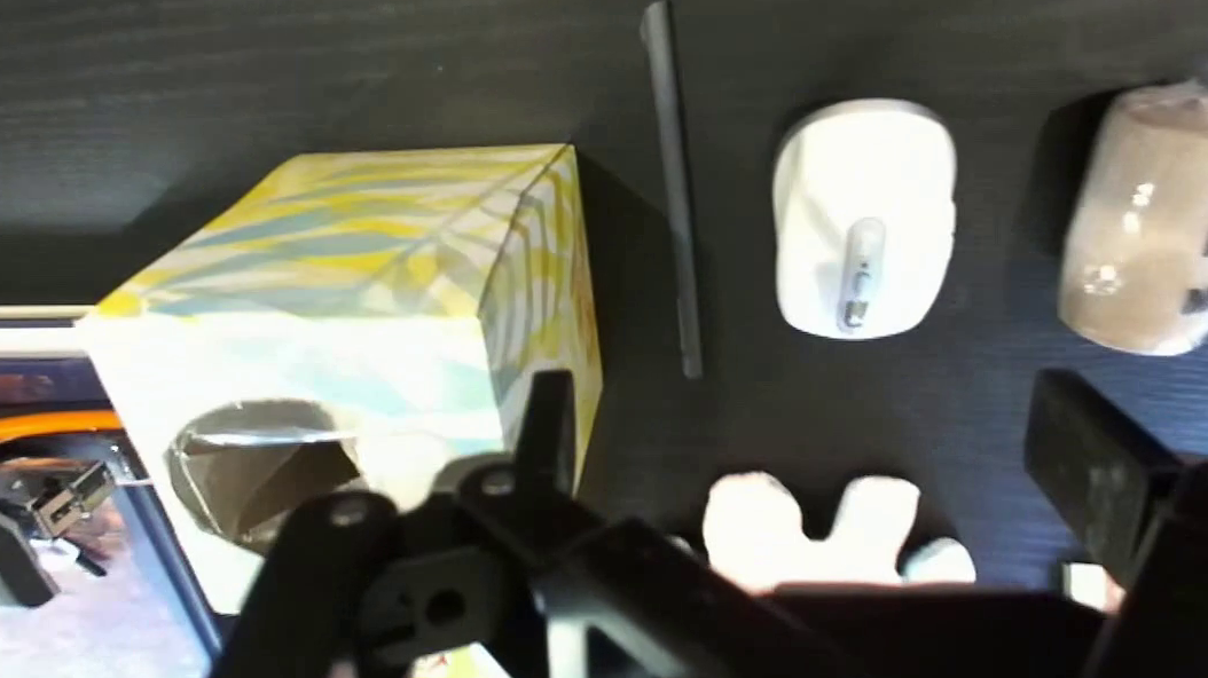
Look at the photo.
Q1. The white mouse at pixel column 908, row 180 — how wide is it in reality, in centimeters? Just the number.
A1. 6.0

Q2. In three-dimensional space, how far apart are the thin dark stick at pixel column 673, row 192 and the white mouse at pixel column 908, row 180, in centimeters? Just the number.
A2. 8.5

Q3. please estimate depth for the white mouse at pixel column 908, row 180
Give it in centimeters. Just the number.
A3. 27.3

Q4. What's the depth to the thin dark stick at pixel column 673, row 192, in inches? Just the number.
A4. 12.3

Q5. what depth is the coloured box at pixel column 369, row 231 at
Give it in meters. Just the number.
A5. 0.250

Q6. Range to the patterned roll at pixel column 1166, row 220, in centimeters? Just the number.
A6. 26.0

